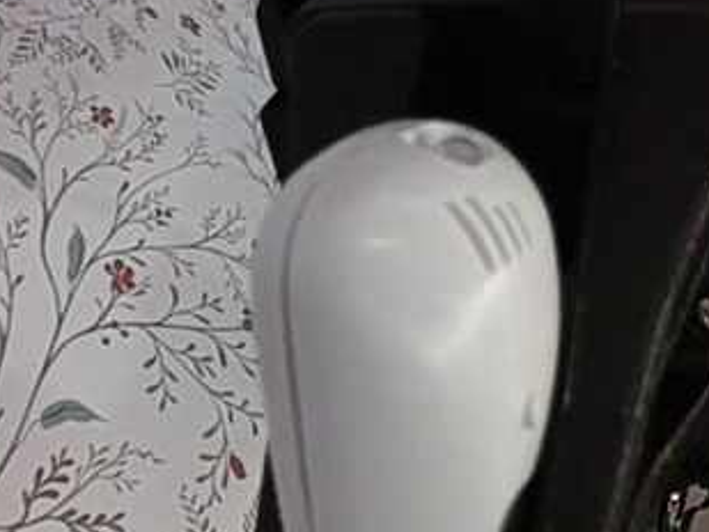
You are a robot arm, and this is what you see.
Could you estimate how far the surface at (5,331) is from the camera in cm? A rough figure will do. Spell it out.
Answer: Twenty-seven centimetres
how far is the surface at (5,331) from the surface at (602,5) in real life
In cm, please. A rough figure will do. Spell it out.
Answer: Twenty-four centimetres
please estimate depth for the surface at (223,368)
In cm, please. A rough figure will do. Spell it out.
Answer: Thirty-four centimetres
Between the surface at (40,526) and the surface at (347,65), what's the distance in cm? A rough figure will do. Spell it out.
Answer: Twenty-one centimetres
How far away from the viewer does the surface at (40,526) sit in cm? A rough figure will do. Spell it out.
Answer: Twenty-four centimetres
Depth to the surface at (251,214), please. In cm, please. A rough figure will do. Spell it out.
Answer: Forty-two centimetres
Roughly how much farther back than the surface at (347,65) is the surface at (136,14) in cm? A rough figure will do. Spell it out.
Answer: Thirty-three centimetres
